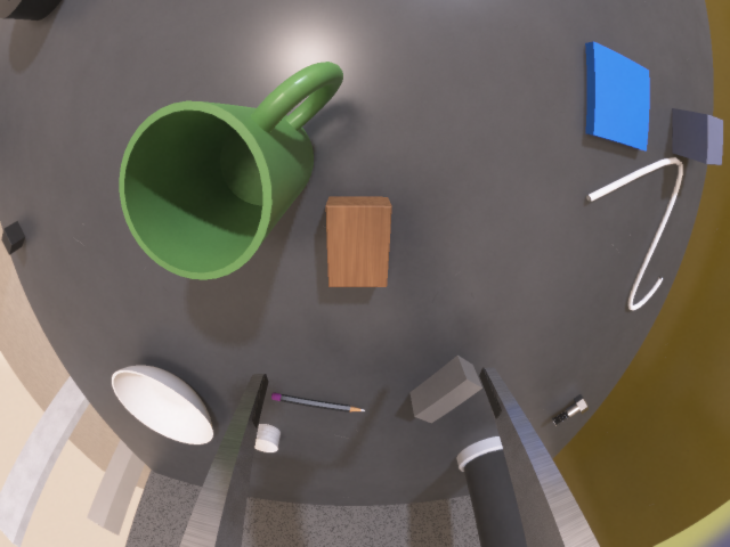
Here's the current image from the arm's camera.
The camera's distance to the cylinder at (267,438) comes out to 29.0 cm.
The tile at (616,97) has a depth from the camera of 13.3 cm.
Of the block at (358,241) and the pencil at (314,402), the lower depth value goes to the block.
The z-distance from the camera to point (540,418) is 33.6 cm.
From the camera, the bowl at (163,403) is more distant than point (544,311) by 5.0 cm.
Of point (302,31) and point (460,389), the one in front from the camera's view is point (302,31).
